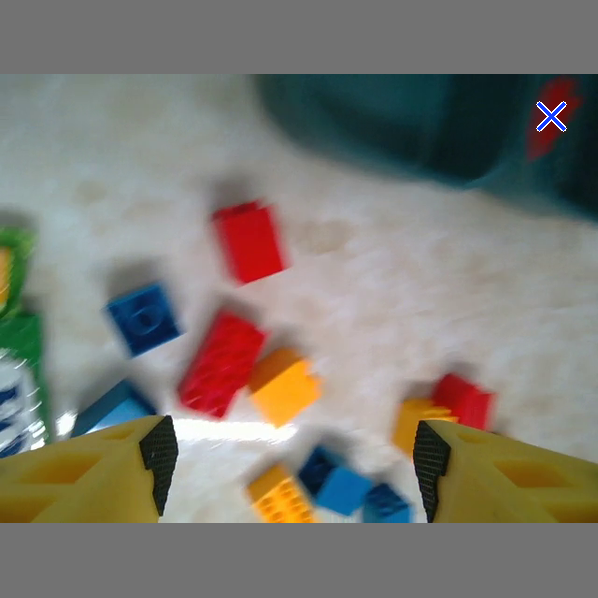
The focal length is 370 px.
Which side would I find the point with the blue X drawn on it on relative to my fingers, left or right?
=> Relative to my fingers, the point with the blue X drawn on it is on my right.
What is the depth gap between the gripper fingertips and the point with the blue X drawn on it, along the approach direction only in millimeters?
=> Projected onto the approach axis, the distance from the fingertips to the point with the blue X drawn on it comes to 266 mm.
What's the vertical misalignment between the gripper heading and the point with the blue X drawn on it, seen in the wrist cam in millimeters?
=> In the end effector frame, the vertical misalignment between the approach axis and the point with the blue X drawn on it is 77 mm up.
